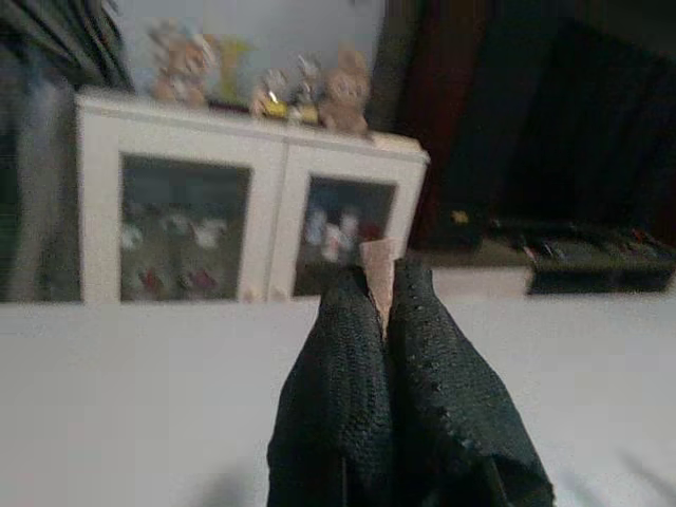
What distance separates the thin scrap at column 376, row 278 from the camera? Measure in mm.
Roughly 84 mm.
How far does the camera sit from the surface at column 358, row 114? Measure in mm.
Maybe 1223 mm.
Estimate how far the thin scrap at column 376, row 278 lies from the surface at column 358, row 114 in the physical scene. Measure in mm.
About 1208 mm apart.
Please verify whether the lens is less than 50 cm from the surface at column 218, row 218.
No
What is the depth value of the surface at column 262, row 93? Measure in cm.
Looks like 106.1 cm.
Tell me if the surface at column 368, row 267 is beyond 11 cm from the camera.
No
